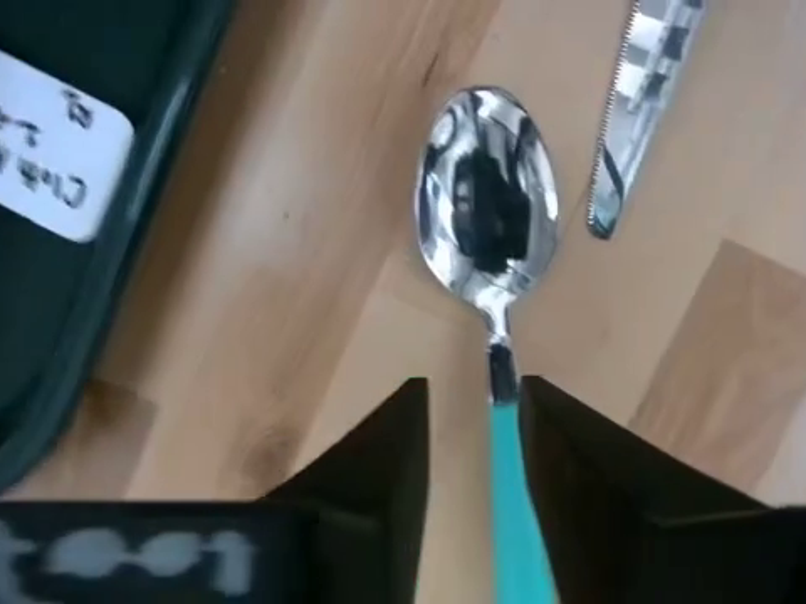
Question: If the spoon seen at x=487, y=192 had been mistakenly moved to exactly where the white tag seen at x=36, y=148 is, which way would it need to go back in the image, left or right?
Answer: right

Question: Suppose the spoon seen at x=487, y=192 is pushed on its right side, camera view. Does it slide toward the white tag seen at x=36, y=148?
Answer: yes

